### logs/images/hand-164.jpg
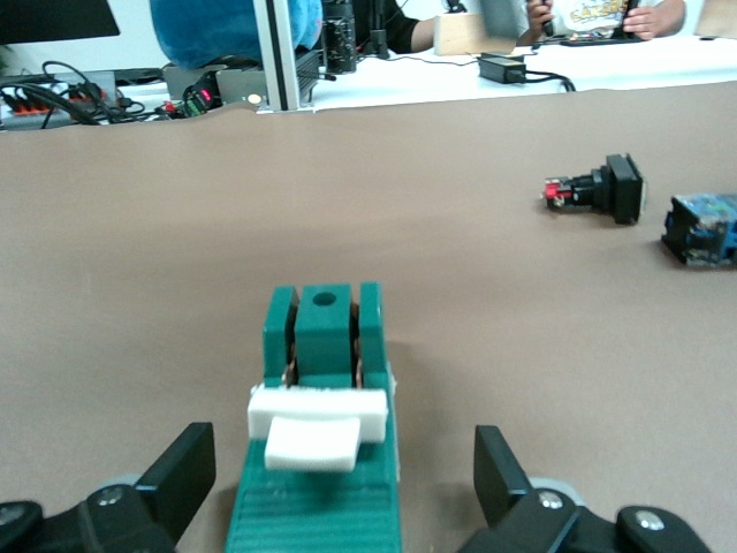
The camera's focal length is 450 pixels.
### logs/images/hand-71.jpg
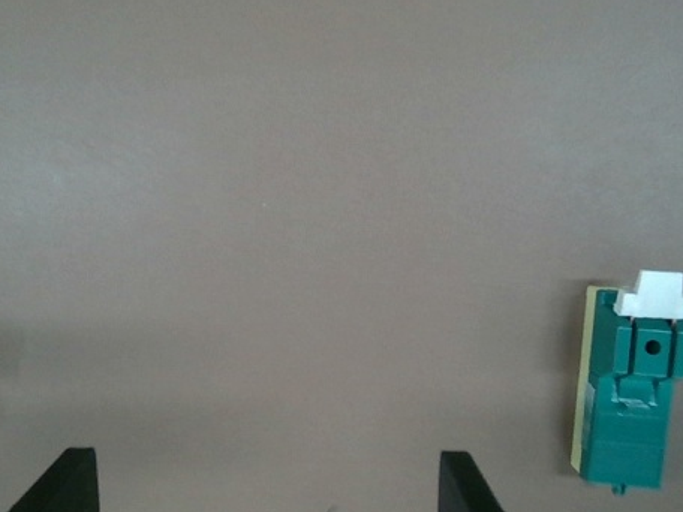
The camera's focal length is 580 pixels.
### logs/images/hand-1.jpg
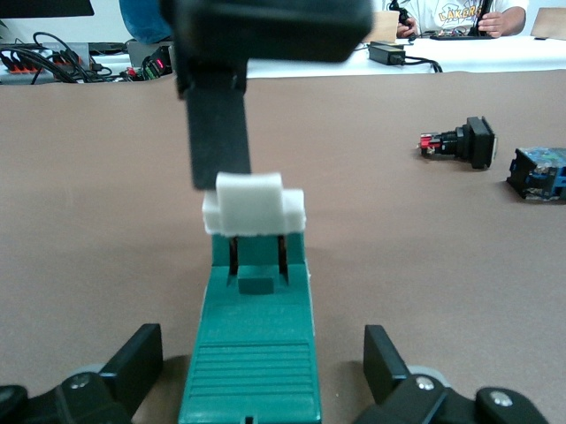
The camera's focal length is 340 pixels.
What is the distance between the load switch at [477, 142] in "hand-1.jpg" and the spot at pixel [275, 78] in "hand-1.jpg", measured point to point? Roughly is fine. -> Looks like 0.44 m.
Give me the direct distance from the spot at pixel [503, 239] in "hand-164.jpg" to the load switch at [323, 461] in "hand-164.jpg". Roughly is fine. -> 0.22 m
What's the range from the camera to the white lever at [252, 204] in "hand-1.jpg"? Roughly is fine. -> Looks like 0.13 m.
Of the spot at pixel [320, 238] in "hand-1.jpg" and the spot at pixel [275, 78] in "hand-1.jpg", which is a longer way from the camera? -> The spot at pixel [275, 78] in "hand-1.jpg".
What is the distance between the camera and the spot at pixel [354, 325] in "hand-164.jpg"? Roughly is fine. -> 0.16 m or so.
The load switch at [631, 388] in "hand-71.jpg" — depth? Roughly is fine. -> Approximately 0.35 m.
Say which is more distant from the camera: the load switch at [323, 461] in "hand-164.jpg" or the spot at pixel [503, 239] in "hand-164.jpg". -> The spot at pixel [503, 239] in "hand-164.jpg" lies farther out.
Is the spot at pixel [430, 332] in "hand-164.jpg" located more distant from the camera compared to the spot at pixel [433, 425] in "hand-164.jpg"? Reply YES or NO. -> YES
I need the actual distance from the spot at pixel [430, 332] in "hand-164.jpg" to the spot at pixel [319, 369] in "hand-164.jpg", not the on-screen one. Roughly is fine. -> ~0.08 m
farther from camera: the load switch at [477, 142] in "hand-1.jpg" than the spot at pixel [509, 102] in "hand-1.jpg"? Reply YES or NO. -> NO
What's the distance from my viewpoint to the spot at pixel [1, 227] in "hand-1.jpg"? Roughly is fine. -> It's roughly 0.23 m from the lens.
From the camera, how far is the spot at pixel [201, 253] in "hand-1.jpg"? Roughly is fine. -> The depth is 0.21 m.
